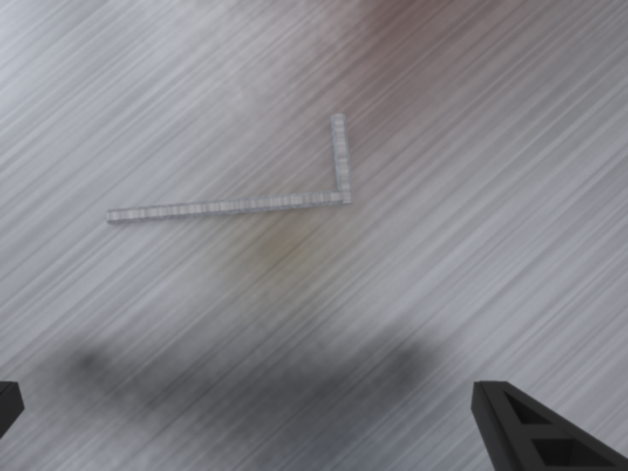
Find the distance between the hex key @ x=255, y=202 and the camera. Use cm. No need to be exact. Number only.
Answer: 11
From the hex key @ x=255, y=202, how far is the surface at x=146, y=444? Use cm. No need to be exact. Number only.
Answer: 6
The surface at x=82, y=410 and the surface at x=276, y=38: distance? Use cm. No need to be exact. Number only.
Answer: 9
Estimate the camera's range to the surface at x=358, y=87. Use cm. No need to be exact. Number only.
Answer: 11
I want to know how far the surface at x=146, y=444 is from the camera. Use cm. No need to be exact. Number only.
Answer: 11
For this image, determine the depth of the surface at x=409, y=410. Use cm. No need to be exact. Number only.
Answer: 11
Report the depth value at the surface at x=98, y=117. Use cm. No need to be exact. Number only.
Answer: 11
What's the camera's distance to the surface at x=82, y=410? Use cm. No need to be exact. Number only.
Answer: 11
